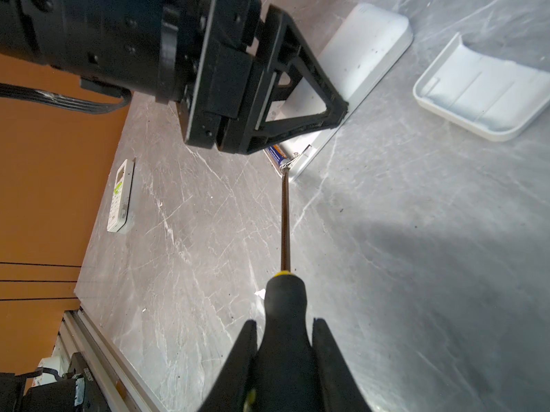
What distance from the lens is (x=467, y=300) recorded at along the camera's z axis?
10.3cm

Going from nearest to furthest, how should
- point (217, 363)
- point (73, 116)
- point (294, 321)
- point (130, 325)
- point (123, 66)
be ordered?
point (294, 321)
point (123, 66)
point (217, 363)
point (130, 325)
point (73, 116)

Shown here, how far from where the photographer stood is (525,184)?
0.10 m

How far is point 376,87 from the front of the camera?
0.16m

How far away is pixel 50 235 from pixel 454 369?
796mm

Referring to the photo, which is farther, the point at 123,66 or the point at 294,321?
the point at 123,66

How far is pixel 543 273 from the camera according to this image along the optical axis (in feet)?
0.29

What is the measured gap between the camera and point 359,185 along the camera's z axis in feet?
0.49

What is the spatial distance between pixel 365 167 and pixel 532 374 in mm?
113

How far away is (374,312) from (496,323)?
5.1 cm

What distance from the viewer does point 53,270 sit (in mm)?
596

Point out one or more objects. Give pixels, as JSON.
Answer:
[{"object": "screwdriver", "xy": [285, 302]}, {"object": "bluish battery", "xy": [275, 153]}]

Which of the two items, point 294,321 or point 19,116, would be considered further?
point 19,116

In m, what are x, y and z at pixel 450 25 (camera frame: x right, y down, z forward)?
(0.107, -0.103, 0.133)

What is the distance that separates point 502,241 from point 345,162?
0.299 ft

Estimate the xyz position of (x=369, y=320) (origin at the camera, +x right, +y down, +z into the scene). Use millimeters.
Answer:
(53, 60, 129)

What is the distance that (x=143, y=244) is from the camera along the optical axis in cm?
37.2

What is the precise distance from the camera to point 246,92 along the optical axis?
4.24 inches
